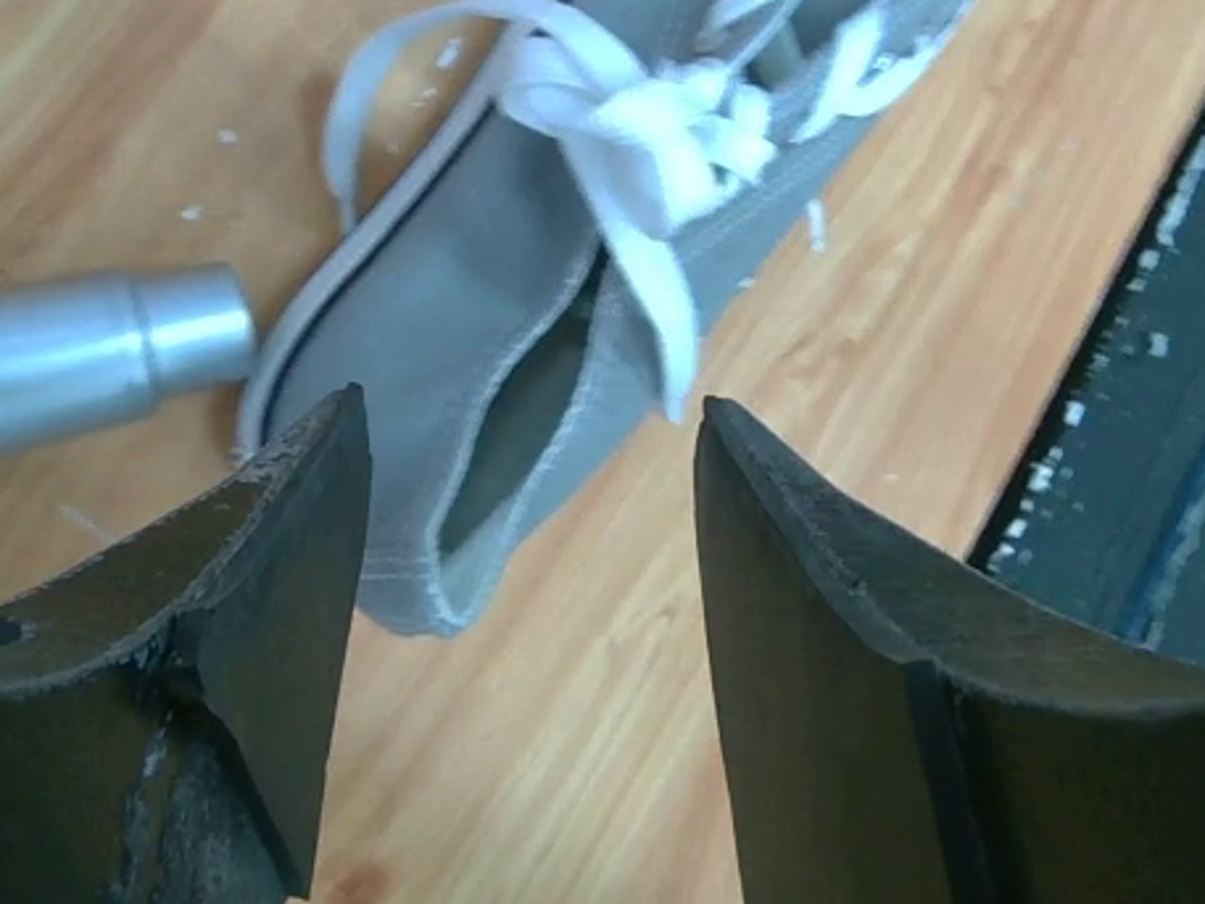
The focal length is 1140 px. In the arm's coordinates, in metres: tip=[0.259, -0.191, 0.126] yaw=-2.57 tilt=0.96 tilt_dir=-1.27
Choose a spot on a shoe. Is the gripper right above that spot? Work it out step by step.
Shoe: at (734, 11)
Going straight down, the gripper lands at: (390, 379)
Gap right in the picture ≈ 0.071 m
Gap up in the picture ≈ 0.077 m
Picture right, in the arm's axes = (cos(yaw), sin(yaw)) = (cos(-2.57), sin(-2.57)) = (-0.841, -0.541)
Picture up, in the arm's axes = (-sin(yaw), cos(yaw)) = (0.541, -0.841)
Move = gap right × picture right + gap up × picture up = 0.071 × (-0.841, -0.541) + 0.077 × (0.541, -0.841) = (-0.018, -0.103) m
Target = tip + move = (0.259, -0.191) + (-0.018, -0.103) = (0.241, -0.294) m
Distance to move = √((-0.018)² + (-0.103)²) = 0.105 m
Lined up (within 0.02 m)? 0.105 ≥ 0.02, so no
